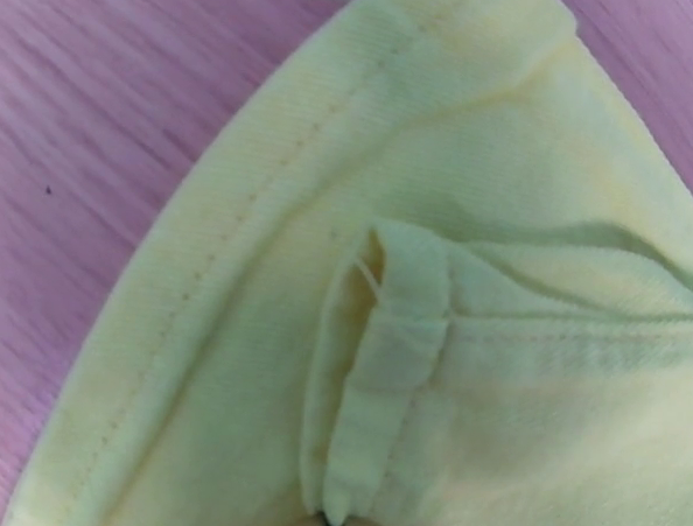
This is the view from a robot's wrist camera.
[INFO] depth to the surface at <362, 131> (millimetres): 86
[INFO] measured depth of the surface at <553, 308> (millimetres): 92
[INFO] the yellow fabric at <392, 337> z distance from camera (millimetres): 88
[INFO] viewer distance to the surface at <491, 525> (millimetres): 98
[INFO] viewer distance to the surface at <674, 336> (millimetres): 100
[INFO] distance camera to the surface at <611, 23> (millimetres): 96
